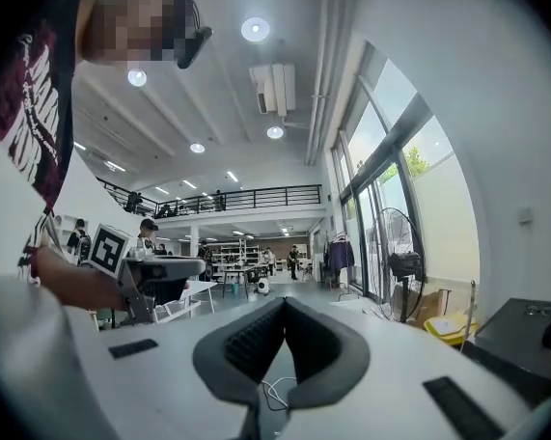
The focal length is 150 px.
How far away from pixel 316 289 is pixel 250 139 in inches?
225.98

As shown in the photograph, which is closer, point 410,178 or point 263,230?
point 410,178

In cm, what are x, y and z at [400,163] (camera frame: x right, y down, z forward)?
(172.2, -80.3, 154.0)

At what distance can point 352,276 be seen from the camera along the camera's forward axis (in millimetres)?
3614

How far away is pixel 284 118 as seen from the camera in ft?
13.501

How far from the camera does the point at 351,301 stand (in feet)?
8.279

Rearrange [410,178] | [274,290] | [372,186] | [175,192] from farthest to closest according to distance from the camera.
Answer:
1. [175,192]
2. [274,290]
3. [372,186]
4. [410,178]

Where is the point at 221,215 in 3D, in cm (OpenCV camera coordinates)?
(-211.9, -17.7, 552.8)

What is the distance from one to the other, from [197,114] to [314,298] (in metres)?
6.513

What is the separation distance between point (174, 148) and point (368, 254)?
782.4 cm

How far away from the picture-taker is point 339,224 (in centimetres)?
408.3

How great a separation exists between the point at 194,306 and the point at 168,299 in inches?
83.27

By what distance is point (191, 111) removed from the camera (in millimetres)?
3772

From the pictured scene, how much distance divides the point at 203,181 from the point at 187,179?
790 millimetres

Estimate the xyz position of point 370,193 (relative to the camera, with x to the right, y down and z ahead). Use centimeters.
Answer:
(186.5, -54.1, 252.4)

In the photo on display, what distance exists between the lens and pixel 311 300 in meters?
2.977

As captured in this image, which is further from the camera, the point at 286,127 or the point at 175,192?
the point at 175,192

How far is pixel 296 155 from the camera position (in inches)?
217.46

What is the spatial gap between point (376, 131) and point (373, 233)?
1.900 meters

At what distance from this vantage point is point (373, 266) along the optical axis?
8.103ft

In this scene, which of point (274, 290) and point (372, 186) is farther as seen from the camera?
point (274, 290)

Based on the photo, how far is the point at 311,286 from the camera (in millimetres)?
4326

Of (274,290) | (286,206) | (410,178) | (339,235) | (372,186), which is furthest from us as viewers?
(286,206)
